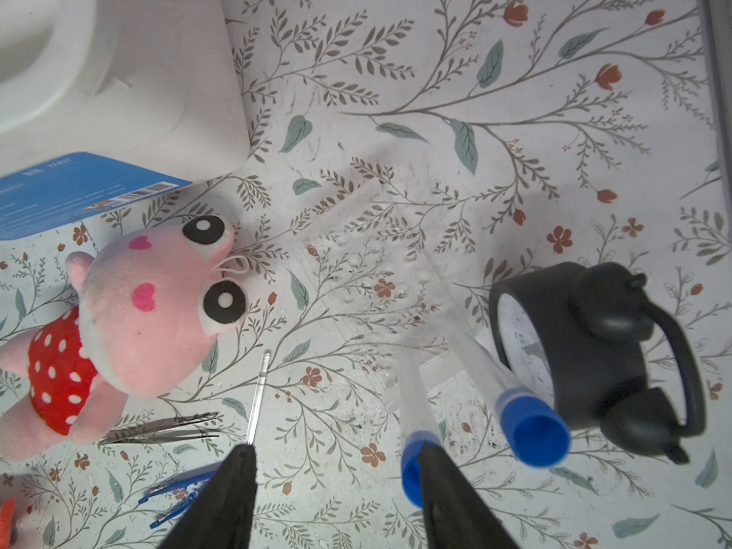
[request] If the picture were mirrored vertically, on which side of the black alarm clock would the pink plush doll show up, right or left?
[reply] Left.
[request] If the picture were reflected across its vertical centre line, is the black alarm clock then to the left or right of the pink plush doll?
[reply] Left.
